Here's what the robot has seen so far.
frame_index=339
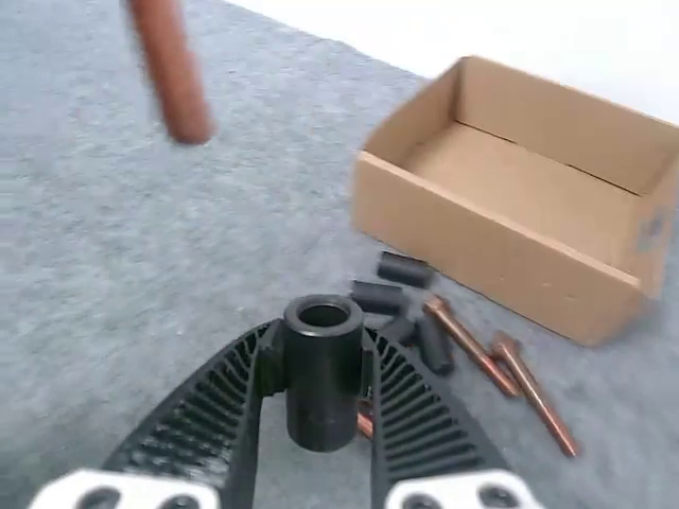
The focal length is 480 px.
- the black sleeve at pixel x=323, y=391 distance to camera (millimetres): 123
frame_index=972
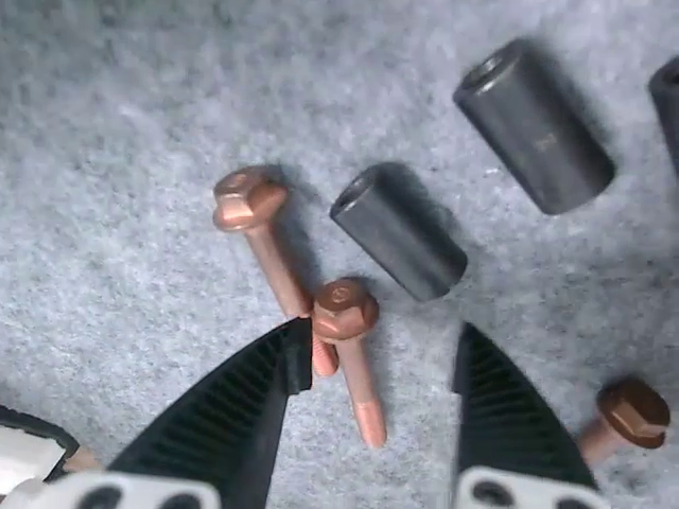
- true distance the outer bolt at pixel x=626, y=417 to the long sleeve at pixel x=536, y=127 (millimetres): 95
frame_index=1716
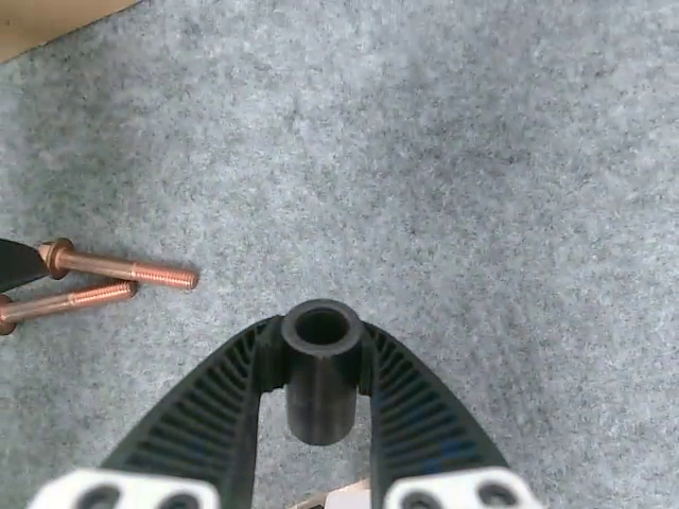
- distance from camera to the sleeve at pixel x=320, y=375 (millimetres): 113
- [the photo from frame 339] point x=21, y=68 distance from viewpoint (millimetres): 472
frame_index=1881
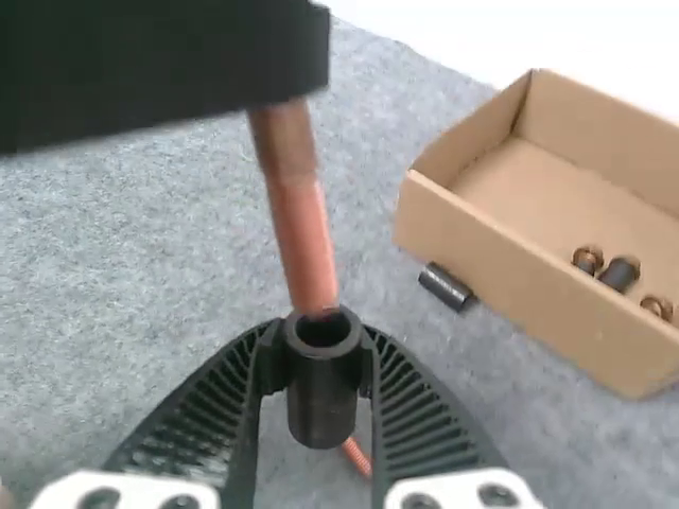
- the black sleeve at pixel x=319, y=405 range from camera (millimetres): 120
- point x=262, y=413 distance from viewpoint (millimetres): 271
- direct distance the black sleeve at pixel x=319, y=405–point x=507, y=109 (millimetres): 355
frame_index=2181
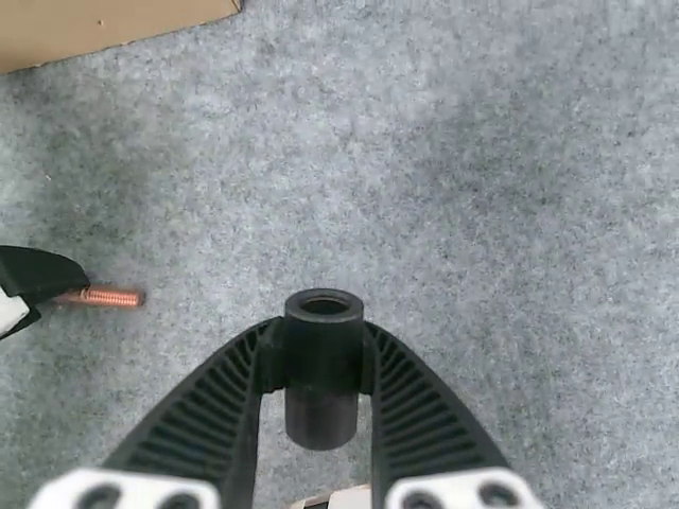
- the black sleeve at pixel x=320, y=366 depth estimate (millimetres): 116
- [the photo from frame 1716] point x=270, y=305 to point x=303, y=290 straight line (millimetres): 19
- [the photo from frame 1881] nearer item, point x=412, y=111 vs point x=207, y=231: point x=207, y=231
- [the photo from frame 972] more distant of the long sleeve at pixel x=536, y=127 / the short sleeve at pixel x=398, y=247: short sleeve
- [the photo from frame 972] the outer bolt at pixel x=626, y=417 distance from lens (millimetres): 139
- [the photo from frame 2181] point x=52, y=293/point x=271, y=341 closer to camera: point x=271, y=341
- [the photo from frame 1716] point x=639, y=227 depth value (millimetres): 226
